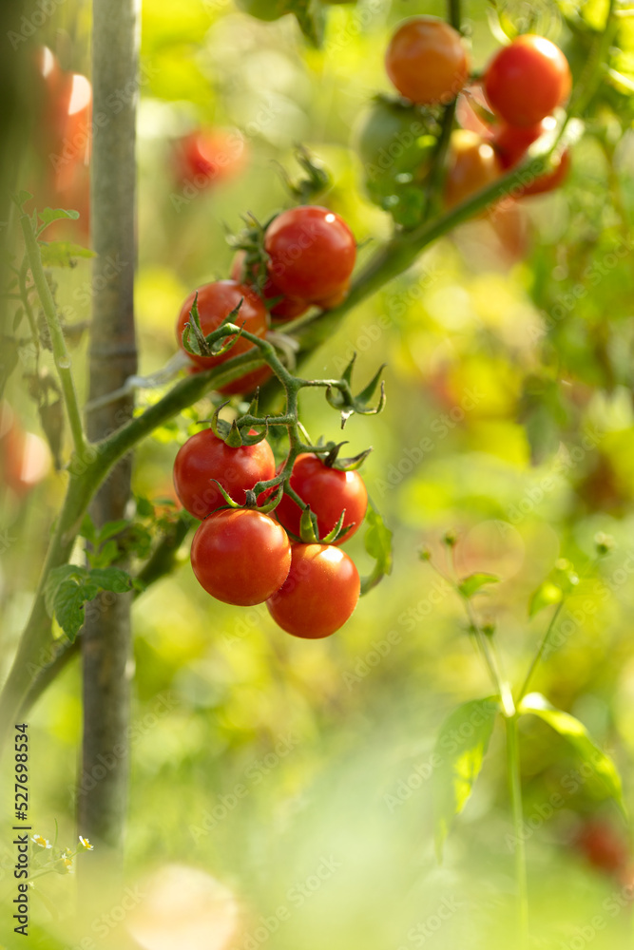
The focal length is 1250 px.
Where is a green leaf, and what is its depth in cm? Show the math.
Pixel: (460, 760)
Opposite edges: (439, 861), (479, 699)
Span in pixels = sqrt((479 - 439)^2 + (861 - 699)^2) = 167 px
Physical span ≈ 5.1 cm
Depth = focal length * physical span / span in pixels = 1250 * 5.1 / 167 = 38.2 cm
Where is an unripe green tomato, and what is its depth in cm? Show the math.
Pixel: (392, 142)
Opposite edges: (381, 99), (398, 175)
Span in pixels = sqrt((398 - 381)^2 + (175 - 99)^2) = 78 px
Physical span ≈ 3.0 cm
Depth = focal length * physical span / span in pixels = 1250 * 3.0 / 78 = 48.1 cm
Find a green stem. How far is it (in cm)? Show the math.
Pixel: (54, 333)
Opposite edges: (24, 214), (83, 451)
Span in pixels = sqrt((83 - 24)^2 + (451 - 214)^2) = 244 px
Physical span ≈ 6.5 cm
Depth = focal length * physical span / span in pixels = 1250 * 6.5 / 244 = 33.3 cm
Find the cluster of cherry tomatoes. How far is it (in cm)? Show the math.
Pixel: (208, 460)
Opposite edges: (273, 616), (277, 217)
Span in pixels = sqrt((277 - 273)^2 + (616 - 217)^2) = 399 px
Physical span ≈ 11.3 cm
Depth = focal length * physical span / span in pixels = 1250 * 11.3 / 399 = 35.4 cm
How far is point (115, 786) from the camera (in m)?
0.421
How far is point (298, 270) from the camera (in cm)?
38.9
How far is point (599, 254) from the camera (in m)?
0.561
